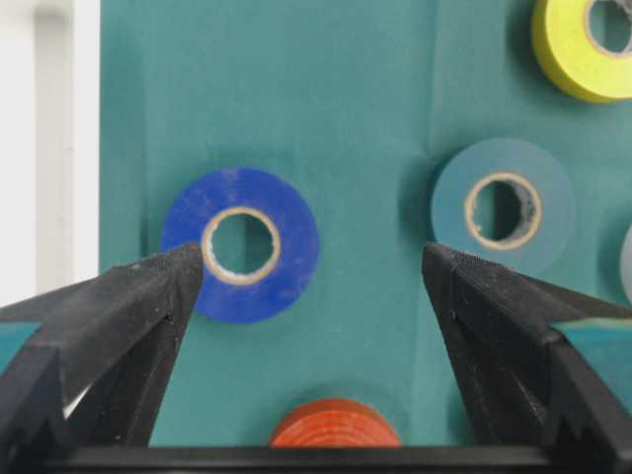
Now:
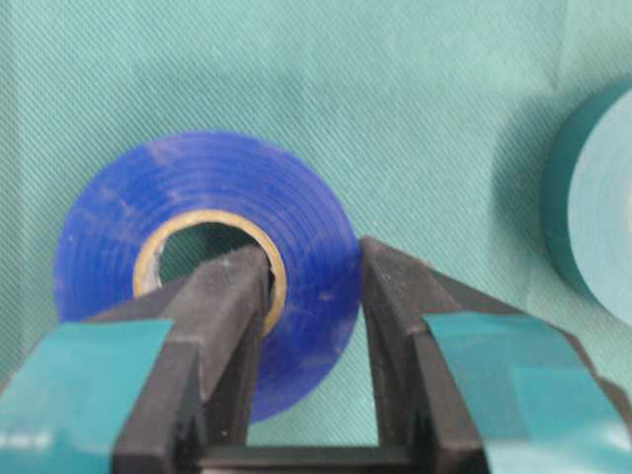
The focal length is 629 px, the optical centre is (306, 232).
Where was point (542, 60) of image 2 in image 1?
[420, 139]
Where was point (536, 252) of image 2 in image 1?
[424, 241]
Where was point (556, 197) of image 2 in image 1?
[429, 210]
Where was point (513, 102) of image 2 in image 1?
[405, 161]
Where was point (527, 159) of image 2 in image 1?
[415, 191]
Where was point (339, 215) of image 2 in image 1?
[313, 218]
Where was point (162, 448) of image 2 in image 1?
on the gripper
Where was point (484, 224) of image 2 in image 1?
[394, 226]
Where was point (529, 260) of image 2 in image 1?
[420, 245]
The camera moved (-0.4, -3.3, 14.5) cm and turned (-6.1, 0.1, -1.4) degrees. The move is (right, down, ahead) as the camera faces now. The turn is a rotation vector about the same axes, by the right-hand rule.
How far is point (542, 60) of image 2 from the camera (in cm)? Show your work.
Same point in image 1: (420, 139)
Lens distortion: small
With the camera's turn undone = (420, 139) rotated by (6.1, -0.1, 1.4) degrees = (424, 72)
Disparity in x = 424 - 542 = -118 px
Pixels from centre = 424 - 306 = 118 px
Depth = (focal length * move right - pixels from centre * move ahead) / disparity = (629 * (-0.4) - 118 * 14.5) / (-118) = (-251.6 - 1711) / (-118) = -1962.6 / (-118) = 16.6 cm
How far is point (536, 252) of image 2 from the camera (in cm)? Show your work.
Same point in image 1: (424, 241)
Lens distortion: small
With the camera's turn undone = (424, 241) rotated by (6.1, -0.1, 1.4) degrees = (424, 177)
Disparity in x = 424 - 536 = -112 px
Pixels from centre = 424 - 306 = 118 px
Depth = (focal length * move right - pixels from centre * move ahead) / disparity = (629 * (-0.4) - 118 * 14.5) / (-112) = (-251.6 - 1711) / (-112) = -1962.6 / (-112) = 17.5 cm
